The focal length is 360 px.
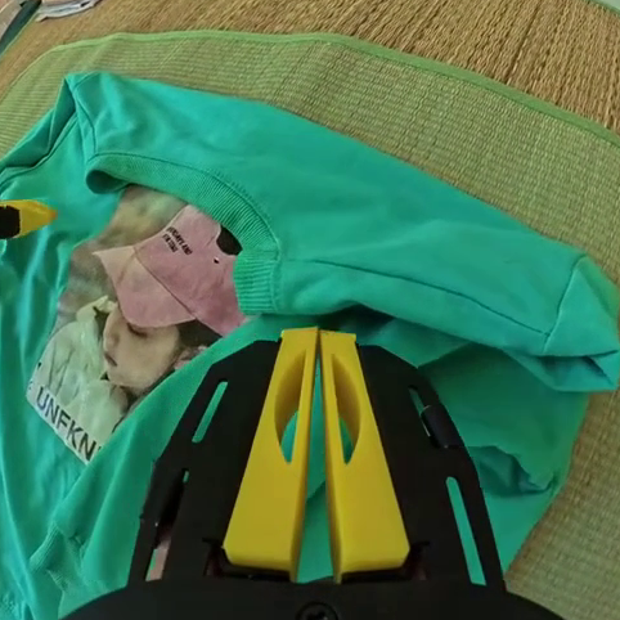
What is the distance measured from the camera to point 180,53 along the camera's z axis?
1.067 ft

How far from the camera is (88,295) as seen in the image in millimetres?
264

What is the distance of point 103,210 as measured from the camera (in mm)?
286

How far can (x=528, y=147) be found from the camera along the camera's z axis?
0.22m

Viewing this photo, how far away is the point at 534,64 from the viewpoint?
0.783 feet

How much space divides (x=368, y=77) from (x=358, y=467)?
29.7 cm

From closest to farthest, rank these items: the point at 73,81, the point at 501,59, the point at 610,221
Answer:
the point at 610,221, the point at 501,59, the point at 73,81

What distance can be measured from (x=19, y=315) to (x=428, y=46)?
0.45 m

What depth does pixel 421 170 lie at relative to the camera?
0.752 ft

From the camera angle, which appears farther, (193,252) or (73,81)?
(73,81)

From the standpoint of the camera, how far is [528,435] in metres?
0.16

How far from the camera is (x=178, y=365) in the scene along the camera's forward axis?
0.747 feet

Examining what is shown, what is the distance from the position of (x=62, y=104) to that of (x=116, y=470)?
399 mm

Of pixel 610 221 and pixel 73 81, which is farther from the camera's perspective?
pixel 73 81

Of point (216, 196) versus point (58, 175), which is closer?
point (216, 196)

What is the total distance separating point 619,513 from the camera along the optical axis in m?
0.15

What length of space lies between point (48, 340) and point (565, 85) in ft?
1.63

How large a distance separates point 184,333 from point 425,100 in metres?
0.25

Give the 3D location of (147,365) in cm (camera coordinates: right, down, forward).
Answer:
(-11.4, 3.7, 23.4)

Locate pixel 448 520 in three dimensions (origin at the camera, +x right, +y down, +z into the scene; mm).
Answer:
(27, 41, 60)

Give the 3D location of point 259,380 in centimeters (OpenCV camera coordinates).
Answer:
(-1.4, 1.8, 9.4)

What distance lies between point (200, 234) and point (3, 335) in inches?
9.17

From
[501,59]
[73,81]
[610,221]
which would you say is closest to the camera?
[610,221]
